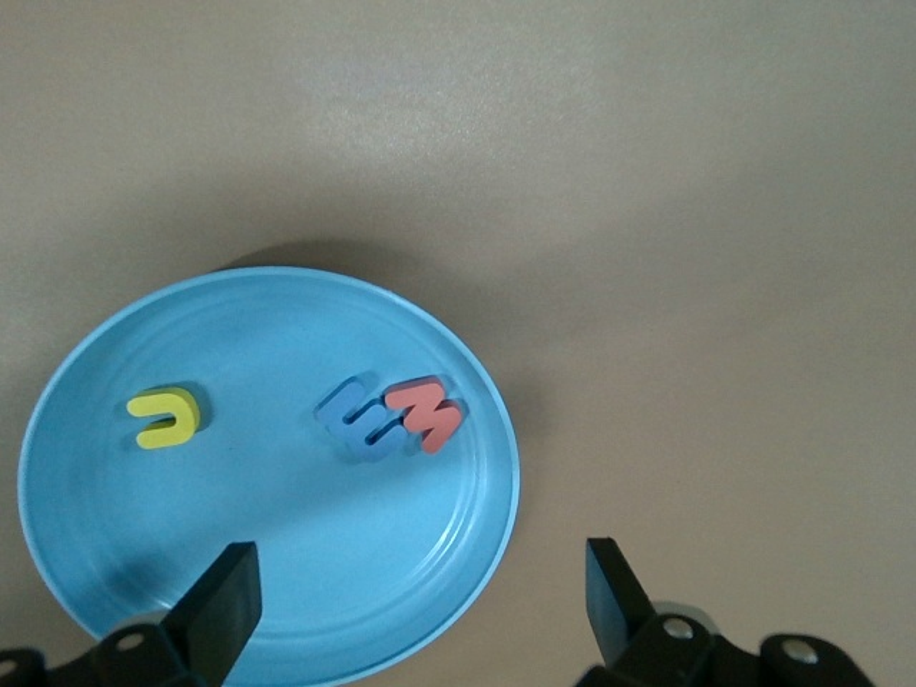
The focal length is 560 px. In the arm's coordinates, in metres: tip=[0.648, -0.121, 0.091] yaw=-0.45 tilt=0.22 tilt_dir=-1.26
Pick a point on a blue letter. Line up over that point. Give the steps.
Blue letter: at (358, 415)
Spot straight below the gripper: (405, 430)
Gap right in the picture: about -0.020 m
Gap up in the picture: about 0.008 m
Picture right, in the arm's axes = (cos(yaw), sin(yaw)) = (cos(-0.45), sin(-0.45)) = (0.900, -0.435)
Picture up, in the arm's axes = (-sin(yaw), cos(yaw)) = (0.435, 0.900)
Move = gap right * picture right + gap up * picture up = -0.020 * (0.900, -0.435) + 0.008 * (0.435, 0.900) = (-0.015, 0.016) m
Goal = tip + move = (0.648, -0.121) + (-0.015, 0.016) = (0.633, -0.105) m
Distance to move = sqrt((-0.015)^2 + 0.016^2) = 0.022 m
Already lined up (within 0.02 m)? 0.022 >= 0.02, so no
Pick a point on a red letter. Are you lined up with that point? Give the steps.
Red letter: at (427, 412)
Spot straight below the gripper: (405, 430)
Gap right in the picture: about 0.010 m
Gap up in the picture: about 0.008 m
Picture right, in the arm's axes = (cos(yaw), sin(yaw)) = (cos(-0.45), sin(-0.45)) = (0.900, -0.435)
Picture up, in the arm's axes = (-sin(yaw), cos(yaw)) = (0.435, 0.900)
Move = gap right * picture right + gap up * picture up = 0.010 * (0.900, -0.435) + 0.008 * (0.435, 0.900) = (0.012, 0.003) m
Goal = tip + move = (0.648, -0.121) + (0.012, 0.003) = (0.660, -0.118) m
Distance to move = sqrt(0.012^2 + 0.003^2) = 0.012 m
Lined up (within 0.02 m)? 0.012 < 0.02, so yes
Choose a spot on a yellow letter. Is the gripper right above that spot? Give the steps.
Yellow letter: at (166, 415)
Spot straight below the gripper: (405, 430)
Gap right in the picture: about -0.099 m
Gap up in the picture: about 0.012 m
Picture right, in the arm's axes = (cos(yaw), sin(yaw)) = (cos(-0.45), sin(-0.45)) = (0.900, -0.435)
Picture up, in the arm's axes = (-sin(yaw), cos(yaw)) = (0.435, 0.900)
Move = gap right * picture right + gap up * picture up = -0.099 * (0.900, -0.435) + 0.012 * (0.435, 0.900) = (-0.084, 0.054) m
Goal = tip + move = (0.648, -0.121) + (-0.084, 0.054) = (0.564, -0.067) m
Distance to move = sqrt((-0.084)^2 + 0.054^2) = 0.100 m
Lined up (within 0.02 m)? 0.100 >= 0.02, so no
